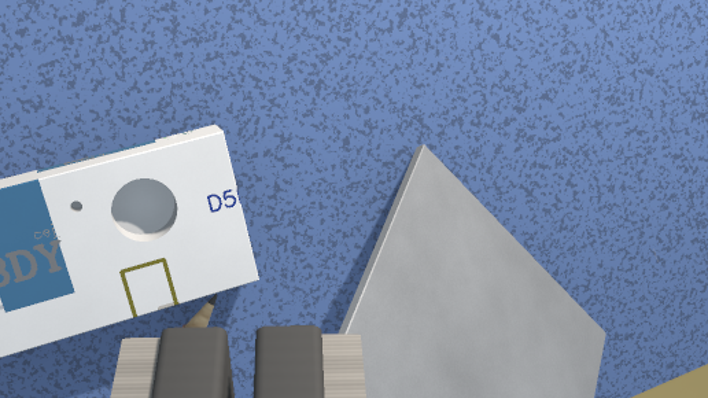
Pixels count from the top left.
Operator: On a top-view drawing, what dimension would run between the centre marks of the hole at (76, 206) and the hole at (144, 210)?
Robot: ~1.0 inches
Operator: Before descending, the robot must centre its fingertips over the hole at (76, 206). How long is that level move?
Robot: ~1.4 inches
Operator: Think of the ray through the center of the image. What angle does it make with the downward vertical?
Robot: ~23 degrees
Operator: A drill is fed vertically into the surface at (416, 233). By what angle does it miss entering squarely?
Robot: ~37 degrees
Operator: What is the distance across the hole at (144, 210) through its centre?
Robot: ~1.0 inches
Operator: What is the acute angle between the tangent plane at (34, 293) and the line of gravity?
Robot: ~90 degrees
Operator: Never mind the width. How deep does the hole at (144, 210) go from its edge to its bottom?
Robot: ~0.4 inches
